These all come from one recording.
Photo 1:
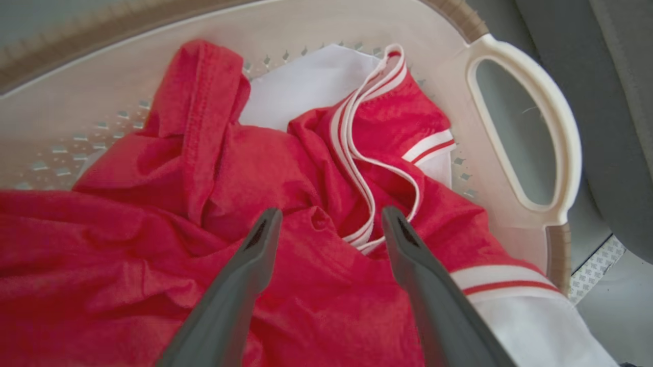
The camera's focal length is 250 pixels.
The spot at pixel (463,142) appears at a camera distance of 17 centimetres.
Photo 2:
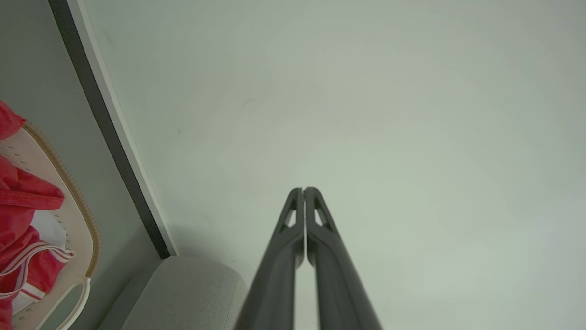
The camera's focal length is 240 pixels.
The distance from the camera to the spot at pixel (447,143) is 57 centimetres.
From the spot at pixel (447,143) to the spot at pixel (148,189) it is 81 centimetres.
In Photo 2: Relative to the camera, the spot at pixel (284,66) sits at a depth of 51 centimetres.
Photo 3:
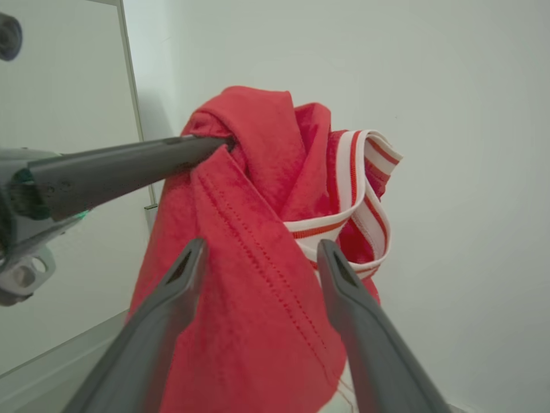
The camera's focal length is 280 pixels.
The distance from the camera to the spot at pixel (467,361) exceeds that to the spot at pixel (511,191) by 11 centimetres.
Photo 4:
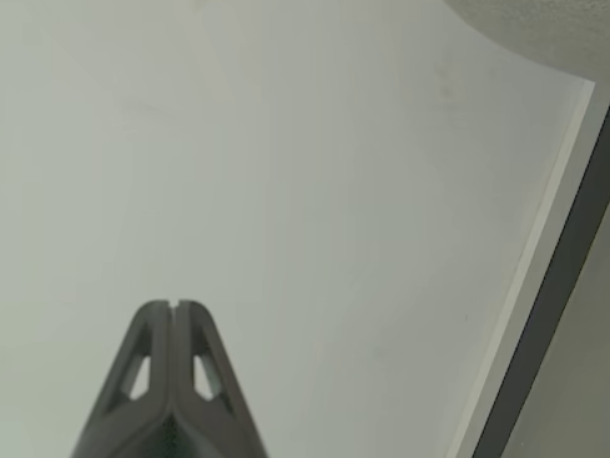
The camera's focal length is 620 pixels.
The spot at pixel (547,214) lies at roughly 69 centimetres from the camera.
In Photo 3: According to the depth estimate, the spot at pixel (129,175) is 11 centimetres from the camera.
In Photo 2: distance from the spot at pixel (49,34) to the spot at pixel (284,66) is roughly 48 centimetres
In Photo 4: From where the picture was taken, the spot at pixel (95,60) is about 52 centimetres away.
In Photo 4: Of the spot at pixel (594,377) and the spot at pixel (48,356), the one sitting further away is the spot at pixel (594,377).
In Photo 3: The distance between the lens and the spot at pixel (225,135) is 13 centimetres.
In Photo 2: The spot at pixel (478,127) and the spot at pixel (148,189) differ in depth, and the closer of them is the spot at pixel (478,127).
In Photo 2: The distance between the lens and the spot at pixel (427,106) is 53 centimetres.
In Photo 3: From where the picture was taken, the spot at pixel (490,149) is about 42 centimetres away.
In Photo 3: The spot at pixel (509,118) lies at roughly 40 centimetres from the camera.
